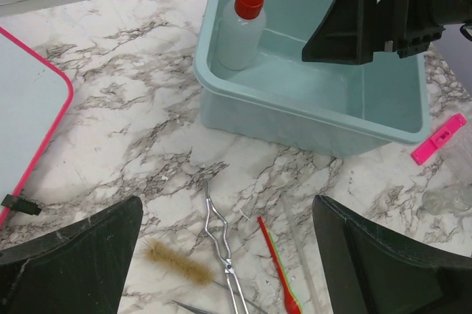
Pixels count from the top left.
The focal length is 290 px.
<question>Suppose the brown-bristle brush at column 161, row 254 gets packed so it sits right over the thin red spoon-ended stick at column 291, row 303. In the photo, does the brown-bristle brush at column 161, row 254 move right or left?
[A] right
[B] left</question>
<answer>A</answer>
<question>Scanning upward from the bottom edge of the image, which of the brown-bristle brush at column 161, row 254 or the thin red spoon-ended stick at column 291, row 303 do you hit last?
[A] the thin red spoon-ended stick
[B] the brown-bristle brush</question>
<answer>B</answer>
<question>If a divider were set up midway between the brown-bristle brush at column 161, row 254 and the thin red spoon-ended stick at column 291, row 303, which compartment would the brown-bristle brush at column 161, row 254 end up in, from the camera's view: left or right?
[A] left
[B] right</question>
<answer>A</answer>
